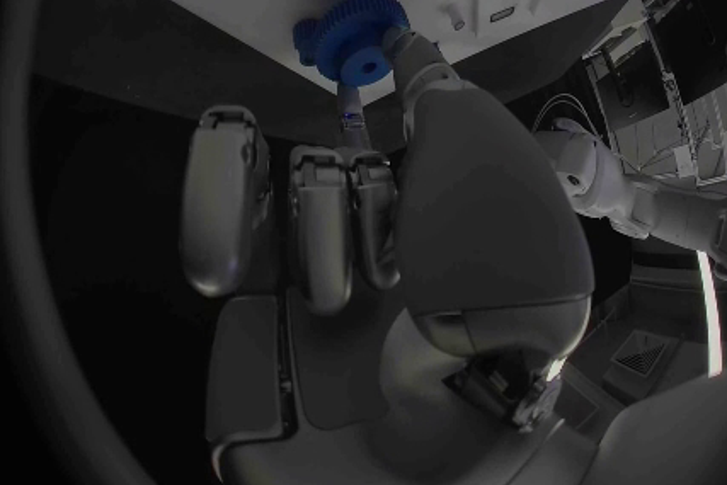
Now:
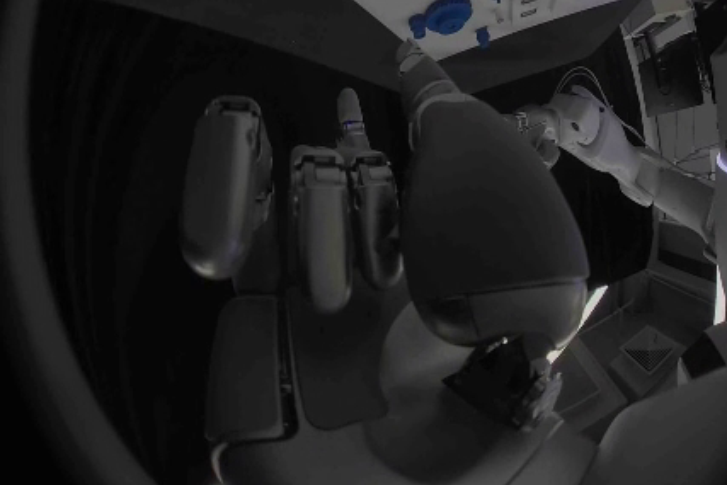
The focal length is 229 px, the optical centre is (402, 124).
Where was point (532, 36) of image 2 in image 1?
[500, 57]
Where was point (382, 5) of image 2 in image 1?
[228, 2]
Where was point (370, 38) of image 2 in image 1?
[243, 71]
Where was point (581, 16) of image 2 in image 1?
[564, 24]
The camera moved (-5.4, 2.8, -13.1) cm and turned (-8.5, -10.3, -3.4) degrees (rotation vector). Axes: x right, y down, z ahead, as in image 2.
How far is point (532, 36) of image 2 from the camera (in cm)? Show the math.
Same point in image 1: (500, 57)
Lens distortion: too large to triangulate
Depth ≈ 39.9 cm
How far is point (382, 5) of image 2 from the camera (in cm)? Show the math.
Same point in image 1: (228, 2)
Lens distortion: too large to triangulate
Depth ≈ 23.9 cm
